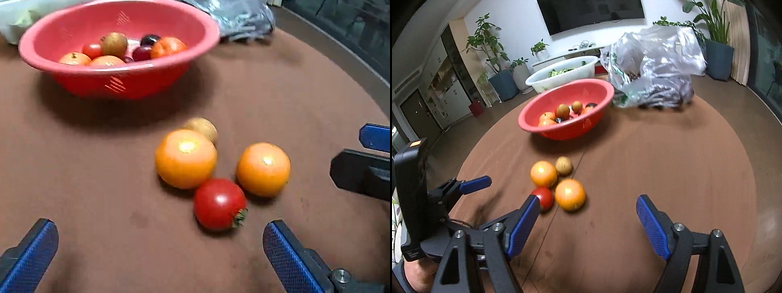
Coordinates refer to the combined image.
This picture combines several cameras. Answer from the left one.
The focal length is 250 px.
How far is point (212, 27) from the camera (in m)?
0.216
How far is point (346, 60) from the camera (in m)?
1.465
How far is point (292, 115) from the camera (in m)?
0.227
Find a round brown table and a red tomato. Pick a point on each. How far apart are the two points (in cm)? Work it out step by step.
Round brown table: pixel (7, 175), depth: about 16.9 cm
Red tomato: pixel (219, 204), depth: about 13.5 cm
Difference across the image: about 15.4 cm
Depth difference = 16.9 - 13.5 = 3.4 cm
Straight-line distance = sqrt(difference across the image^2 + depth difference^2) = sqrt(15.4^2 + 3.4^2) = 15.8 cm
